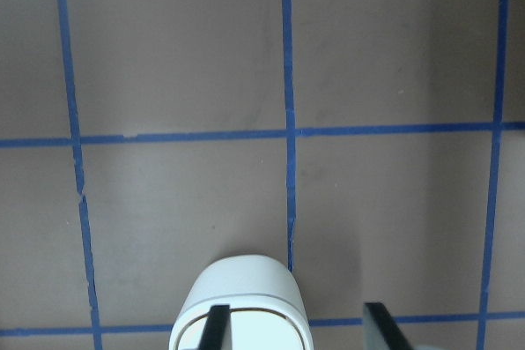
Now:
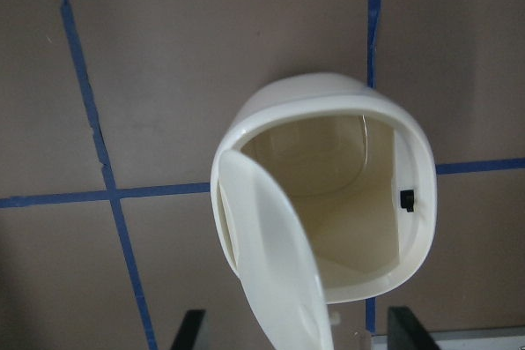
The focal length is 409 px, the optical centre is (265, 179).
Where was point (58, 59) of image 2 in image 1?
[71, 234]
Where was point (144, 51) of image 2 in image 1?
[133, 233]
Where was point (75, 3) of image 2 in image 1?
[89, 199]
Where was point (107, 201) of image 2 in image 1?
[91, 335]
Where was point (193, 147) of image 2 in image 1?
[161, 299]
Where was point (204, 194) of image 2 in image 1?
[167, 334]
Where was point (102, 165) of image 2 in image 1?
[91, 308]
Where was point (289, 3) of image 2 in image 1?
[235, 210]
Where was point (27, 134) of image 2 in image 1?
[38, 283]
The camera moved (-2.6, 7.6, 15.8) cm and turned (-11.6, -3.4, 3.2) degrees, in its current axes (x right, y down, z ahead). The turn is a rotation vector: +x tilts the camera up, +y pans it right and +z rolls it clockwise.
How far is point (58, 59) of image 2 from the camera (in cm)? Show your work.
Match in image 1: (71, 234)
Lens distortion: small
Without the rotation = (71, 234) rotated by (11.6, 3.4, -3.2) degrees = (103, 160)
Disparity in y = 160 - 59 = 101 px
Pixels from centre = 160 - 179 = -19 px
Depth = (focal length · move down - pixels from centre · move ahead) / disparity = (409 · 7.6 - (-19) · 15.8) / 101 = (3108.4 - (-300.2)) / 101 = 3408.6 / 101 = 33.7 cm
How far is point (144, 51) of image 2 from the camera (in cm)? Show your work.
Match in image 1: (133, 233)
Lens distortion: small
Without the rotation = (133, 233) rotated by (11.6, 3.4, -3.2) degrees = (161, 156)
Disparity in y = 156 - 51 = 105 px
Pixels from centre = 156 - 179 = -23 px
Depth = (focal length · move down - pixels from centre · move ahead) / disparity = (409 · 7.6 - (-23) · 15.8) / 105 = (3108.4 - (-363.4)) / 105 = 3471.8 / 105 = 33.1 cm
